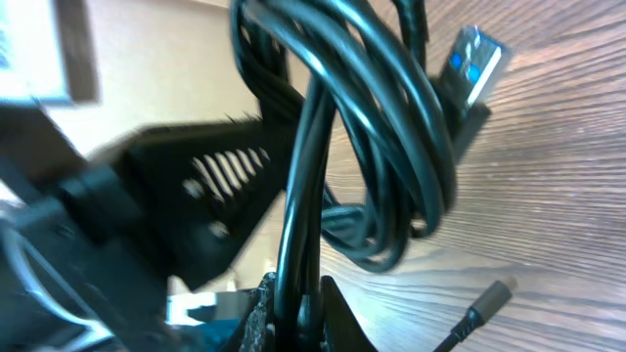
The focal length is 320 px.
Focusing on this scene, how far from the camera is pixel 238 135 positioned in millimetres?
136

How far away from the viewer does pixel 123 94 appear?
0.79 meters

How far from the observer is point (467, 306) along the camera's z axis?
0.28 meters

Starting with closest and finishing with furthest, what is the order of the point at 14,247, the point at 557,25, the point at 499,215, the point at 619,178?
the point at 14,247 < the point at 619,178 < the point at 557,25 < the point at 499,215

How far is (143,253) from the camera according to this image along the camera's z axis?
108 mm

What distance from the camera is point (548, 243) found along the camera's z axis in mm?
222

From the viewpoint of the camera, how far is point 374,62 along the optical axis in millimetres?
67

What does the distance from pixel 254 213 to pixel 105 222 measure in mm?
61

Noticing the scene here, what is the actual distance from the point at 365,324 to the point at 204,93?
71.0cm

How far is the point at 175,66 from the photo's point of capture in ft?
2.77

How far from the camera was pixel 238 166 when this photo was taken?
0.457ft

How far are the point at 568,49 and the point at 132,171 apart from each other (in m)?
0.27

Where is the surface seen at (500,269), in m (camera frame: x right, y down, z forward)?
(0.154, 0.077, 0.255)

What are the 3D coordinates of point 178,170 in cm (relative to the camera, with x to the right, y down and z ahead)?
(-5.0, -0.1, 12.0)

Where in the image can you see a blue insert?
(477, 61)

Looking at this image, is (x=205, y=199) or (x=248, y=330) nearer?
(x=248, y=330)

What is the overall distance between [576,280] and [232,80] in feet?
2.85

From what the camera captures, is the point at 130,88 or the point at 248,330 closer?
the point at 248,330
